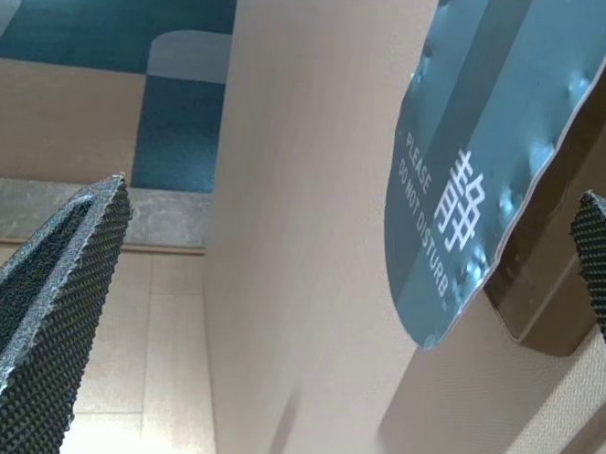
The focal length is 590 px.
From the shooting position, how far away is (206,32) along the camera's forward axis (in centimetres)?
246.0

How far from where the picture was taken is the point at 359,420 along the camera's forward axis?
379 millimetres

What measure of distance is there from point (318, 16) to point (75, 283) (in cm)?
45.9

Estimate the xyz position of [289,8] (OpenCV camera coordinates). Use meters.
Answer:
(-0.014, -0.227, 0.611)

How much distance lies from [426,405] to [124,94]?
73.70 inches

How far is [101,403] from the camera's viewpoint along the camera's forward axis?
1069mm

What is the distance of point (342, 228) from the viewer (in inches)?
16.56

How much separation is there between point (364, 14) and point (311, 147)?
0.466 ft

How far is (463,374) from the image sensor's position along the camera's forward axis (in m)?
0.258

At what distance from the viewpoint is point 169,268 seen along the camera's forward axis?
135.8cm

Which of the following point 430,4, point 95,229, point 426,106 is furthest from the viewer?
point 430,4

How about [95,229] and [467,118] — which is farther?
[467,118]

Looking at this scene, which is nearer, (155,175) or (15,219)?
(15,219)

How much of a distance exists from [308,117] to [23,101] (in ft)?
5.276

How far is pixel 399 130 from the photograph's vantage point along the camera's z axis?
0.696 feet

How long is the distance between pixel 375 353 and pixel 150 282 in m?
1.032

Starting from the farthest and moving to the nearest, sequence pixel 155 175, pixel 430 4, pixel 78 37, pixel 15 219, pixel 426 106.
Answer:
pixel 78 37 > pixel 155 175 > pixel 15 219 > pixel 430 4 > pixel 426 106

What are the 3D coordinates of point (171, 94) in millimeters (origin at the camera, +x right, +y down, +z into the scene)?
(-449, -454, 2008)

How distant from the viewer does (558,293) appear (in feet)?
0.598

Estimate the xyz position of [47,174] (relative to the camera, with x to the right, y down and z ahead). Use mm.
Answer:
(-679, -142, 1561)

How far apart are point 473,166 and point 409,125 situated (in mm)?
51

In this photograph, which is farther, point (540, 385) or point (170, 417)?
point (170, 417)

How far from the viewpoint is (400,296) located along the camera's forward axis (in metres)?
0.202
